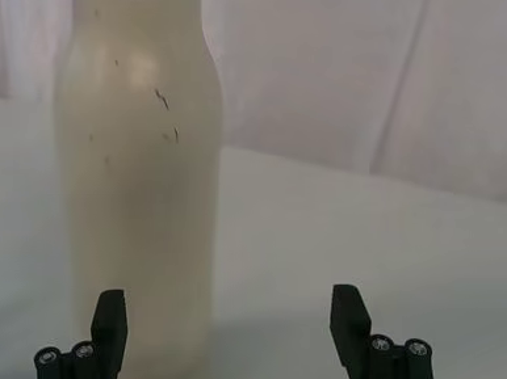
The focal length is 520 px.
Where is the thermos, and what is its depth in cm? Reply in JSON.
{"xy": [135, 155], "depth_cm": 18.4}
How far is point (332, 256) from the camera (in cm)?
38.2
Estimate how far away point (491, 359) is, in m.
0.294
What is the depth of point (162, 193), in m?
0.191
